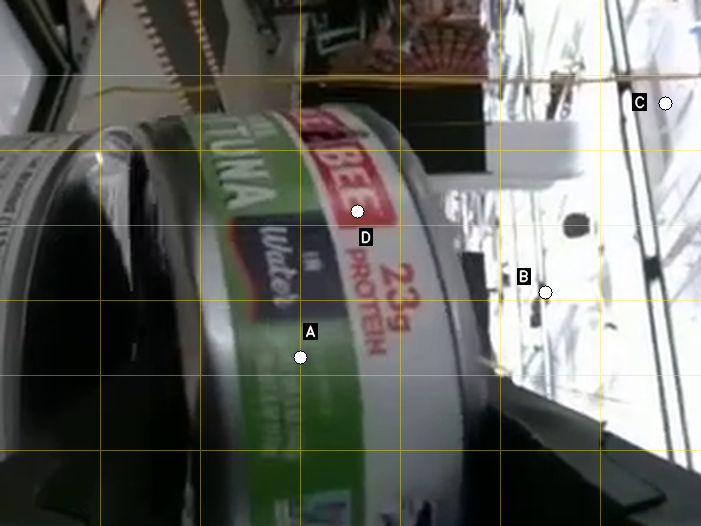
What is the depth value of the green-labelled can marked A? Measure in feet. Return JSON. {"answer_ft": 0.3}
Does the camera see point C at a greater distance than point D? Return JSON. {"answer": true}
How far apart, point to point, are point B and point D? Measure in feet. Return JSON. {"answer_ft": 15.7}
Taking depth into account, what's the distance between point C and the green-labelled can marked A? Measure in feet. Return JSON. {"answer_ft": 14.9}
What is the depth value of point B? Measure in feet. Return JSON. {"answer_ft": 15.5}
